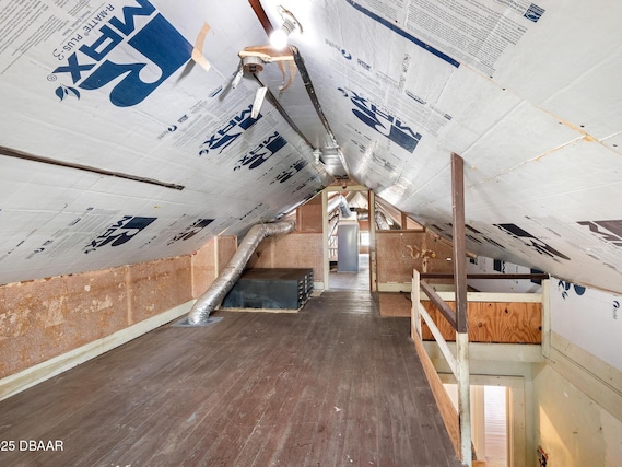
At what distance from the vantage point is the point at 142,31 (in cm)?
136

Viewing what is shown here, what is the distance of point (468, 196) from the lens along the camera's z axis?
209cm

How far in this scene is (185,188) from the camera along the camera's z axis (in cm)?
281

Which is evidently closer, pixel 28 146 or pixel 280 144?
pixel 28 146

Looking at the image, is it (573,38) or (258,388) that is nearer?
(573,38)

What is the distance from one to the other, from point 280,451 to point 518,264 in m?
3.55

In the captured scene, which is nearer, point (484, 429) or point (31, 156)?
point (31, 156)

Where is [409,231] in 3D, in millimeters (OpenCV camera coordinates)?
(2197, -48, 6097)

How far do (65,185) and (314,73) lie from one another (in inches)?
71.5

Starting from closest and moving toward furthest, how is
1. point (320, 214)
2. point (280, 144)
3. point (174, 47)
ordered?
1. point (174, 47)
2. point (280, 144)
3. point (320, 214)

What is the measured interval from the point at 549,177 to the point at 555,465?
12.0 feet

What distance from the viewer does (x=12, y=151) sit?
1.52m

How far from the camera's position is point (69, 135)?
1.62 metres

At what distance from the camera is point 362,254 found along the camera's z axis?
43.3ft

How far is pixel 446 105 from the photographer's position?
4.02 feet

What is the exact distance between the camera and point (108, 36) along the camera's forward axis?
4.32 ft

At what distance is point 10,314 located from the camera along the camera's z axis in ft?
8.69

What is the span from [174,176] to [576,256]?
129 inches

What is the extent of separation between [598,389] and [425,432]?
5.94 feet

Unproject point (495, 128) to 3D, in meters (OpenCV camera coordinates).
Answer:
(0.78, -0.44, 1.14)

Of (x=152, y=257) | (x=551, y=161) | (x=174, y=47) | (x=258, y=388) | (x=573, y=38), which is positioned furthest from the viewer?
(x=152, y=257)

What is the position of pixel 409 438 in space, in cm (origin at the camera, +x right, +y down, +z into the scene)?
(69, 143, 192)

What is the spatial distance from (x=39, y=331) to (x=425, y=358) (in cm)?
378
